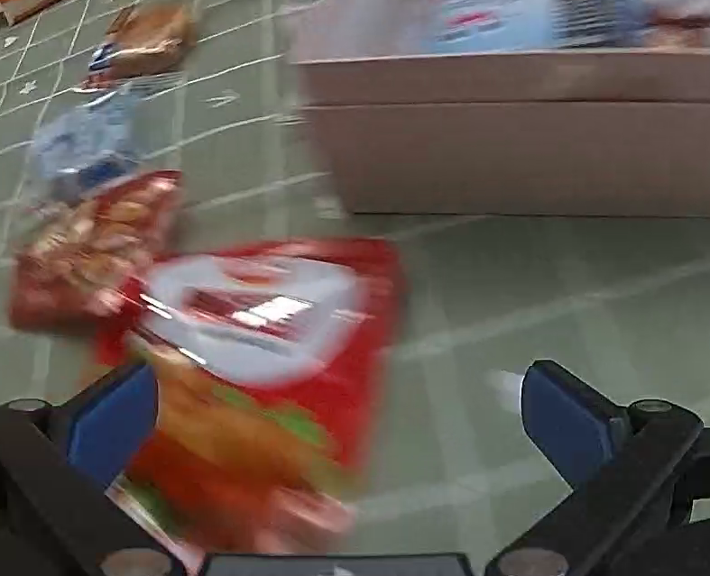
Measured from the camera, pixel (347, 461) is 19.1cm away.
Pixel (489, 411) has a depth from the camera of 19.2cm.
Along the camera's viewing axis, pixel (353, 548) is 17.8cm out.
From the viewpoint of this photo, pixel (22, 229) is 30.6cm away.
